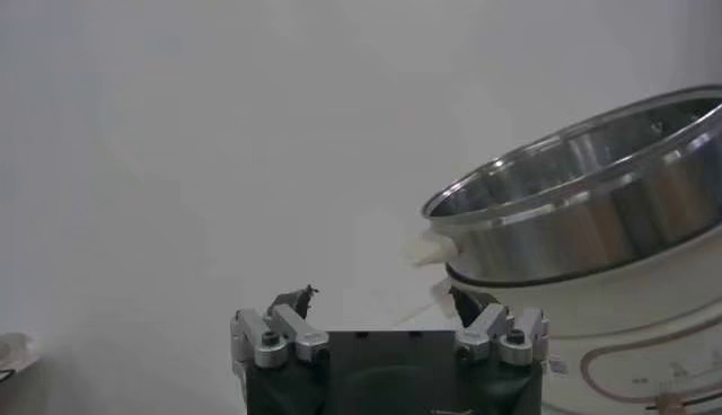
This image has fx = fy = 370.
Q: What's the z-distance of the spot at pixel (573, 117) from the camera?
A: approx. 72 centimetres
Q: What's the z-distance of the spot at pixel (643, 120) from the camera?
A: approx. 41 centimetres
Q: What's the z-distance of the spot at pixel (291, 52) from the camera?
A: approx. 62 centimetres
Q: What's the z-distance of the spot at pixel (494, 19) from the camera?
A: approx. 68 centimetres
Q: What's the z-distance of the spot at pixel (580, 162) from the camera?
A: approx. 48 centimetres
